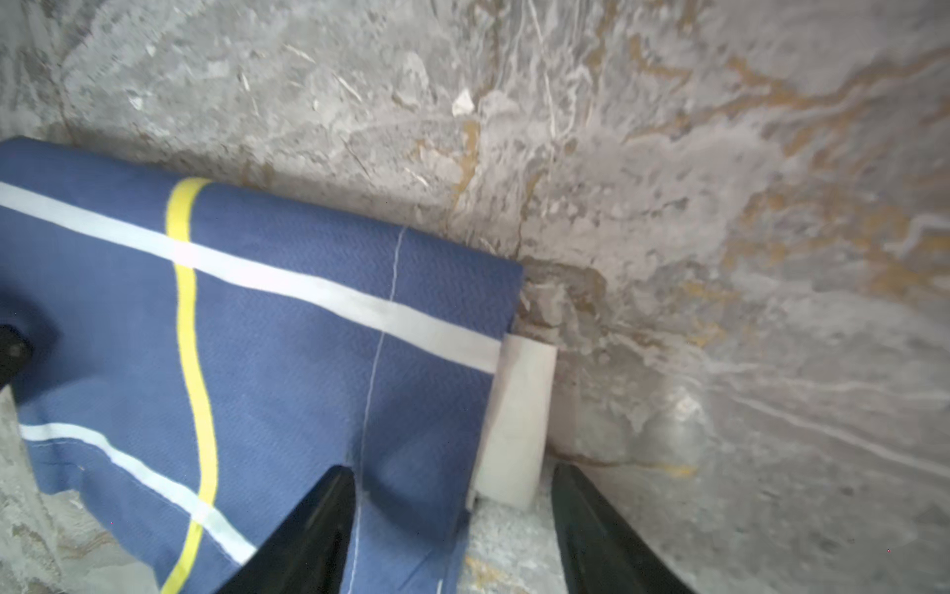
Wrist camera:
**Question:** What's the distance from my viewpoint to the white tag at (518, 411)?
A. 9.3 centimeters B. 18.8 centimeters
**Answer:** A. 9.3 centimeters

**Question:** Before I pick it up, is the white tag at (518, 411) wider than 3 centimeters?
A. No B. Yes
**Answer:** A. No

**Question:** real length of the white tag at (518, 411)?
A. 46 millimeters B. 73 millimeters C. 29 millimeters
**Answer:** A. 46 millimeters

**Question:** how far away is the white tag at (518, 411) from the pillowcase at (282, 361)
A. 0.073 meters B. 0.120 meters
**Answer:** A. 0.073 meters

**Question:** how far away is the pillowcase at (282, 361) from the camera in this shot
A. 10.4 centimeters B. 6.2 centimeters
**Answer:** A. 10.4 centimeters

